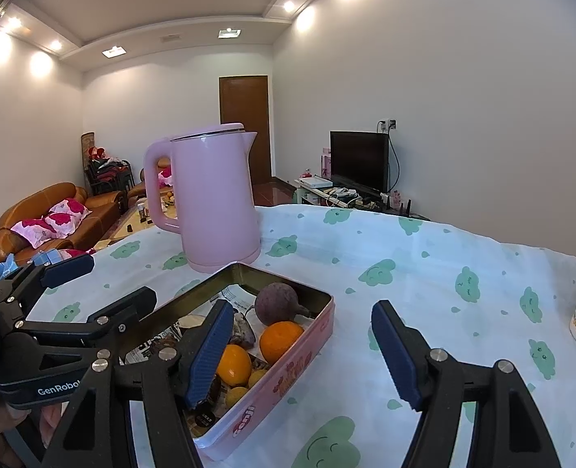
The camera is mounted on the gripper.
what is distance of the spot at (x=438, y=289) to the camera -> Along the camera's viewing axis, the spot at (x=438, y=289) is 31 centimetres out.
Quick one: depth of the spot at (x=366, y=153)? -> From where the picture was taken, the spot at (x=366, y=153) is about 180 centimetres away.
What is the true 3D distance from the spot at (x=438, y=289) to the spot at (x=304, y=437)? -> The spot at (x=438, y=289) and the spot at (x=304, y=437) sit about 27 centimetres from each other.
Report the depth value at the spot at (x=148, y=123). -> From where the picture was taken, the spot at (x=148, y=123) is about 343 centimetres away.
